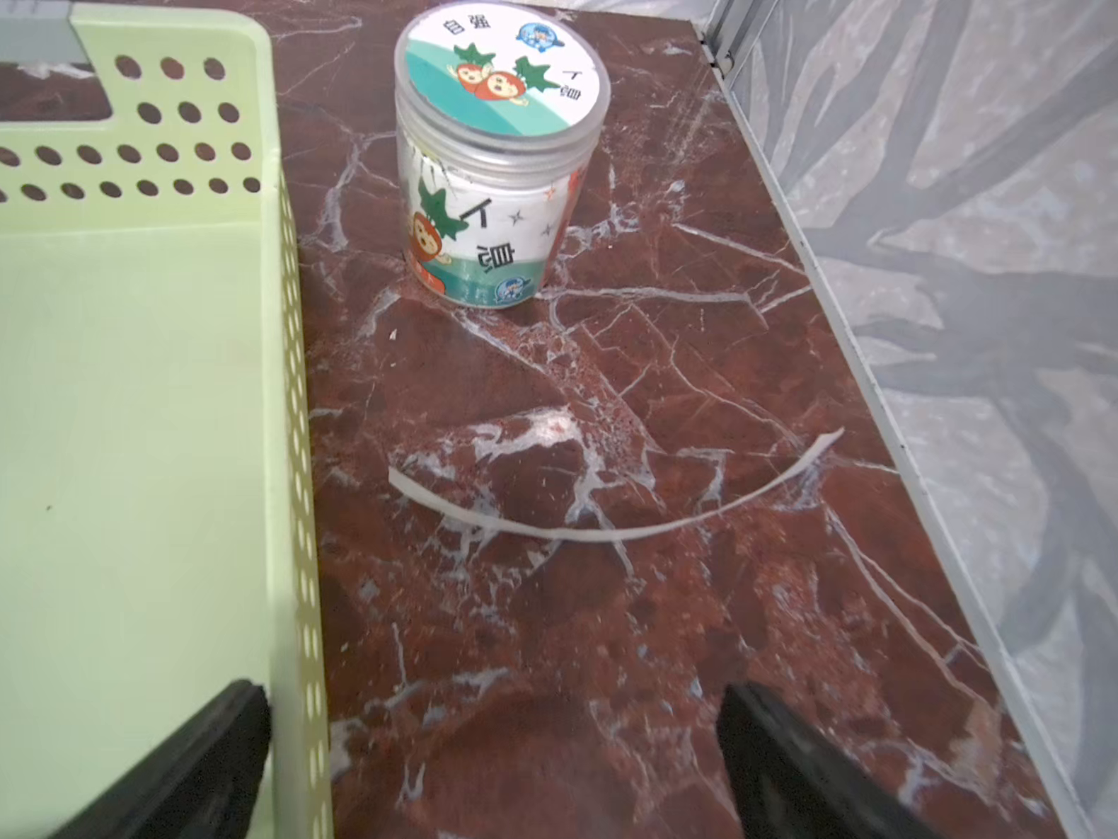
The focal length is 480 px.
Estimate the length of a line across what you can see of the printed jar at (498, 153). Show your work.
True size ≈ 7.9 cm
Opposite edges: (397, 157), (592, 151)
Size in the image = √((592 - 397)² + (157 - 151)²) = 195 px
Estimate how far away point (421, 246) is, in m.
0.223
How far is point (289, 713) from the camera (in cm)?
9.4
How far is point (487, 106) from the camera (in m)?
0.173
